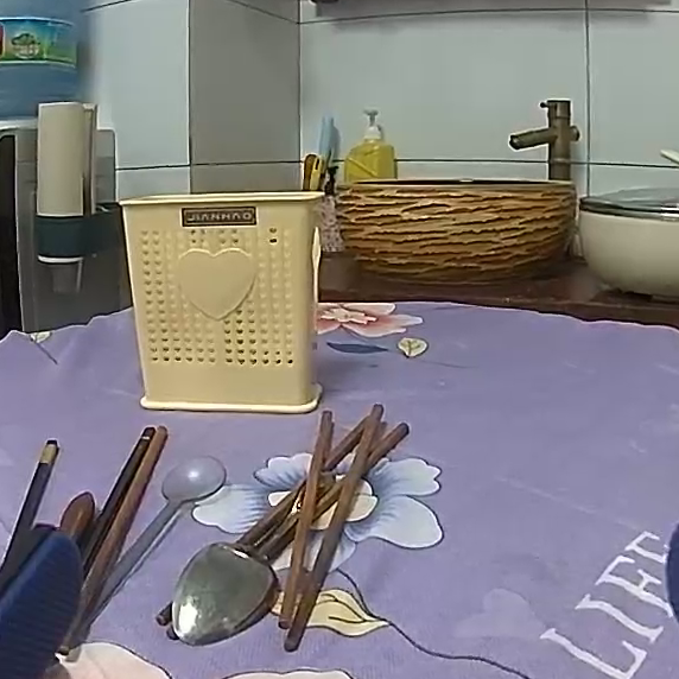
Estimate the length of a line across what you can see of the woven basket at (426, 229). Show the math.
Actual size: about 14.1 cm
Edges: (456, 181), (456, 280)
Size in the image = 280 - 181 = 99 px
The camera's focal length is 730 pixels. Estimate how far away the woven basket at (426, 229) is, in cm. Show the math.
Depth = focal length * actual size / size in the image = 730 * 14.1 / 99 = 104.0 cm
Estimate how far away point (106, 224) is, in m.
1.046
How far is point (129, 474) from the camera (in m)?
0.401
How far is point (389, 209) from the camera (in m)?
1.015
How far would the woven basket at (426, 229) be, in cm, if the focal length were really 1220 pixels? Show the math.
Depth = focal length * actual size / size in the image = 1220 * 14.1 / 99 = 173.8 cm
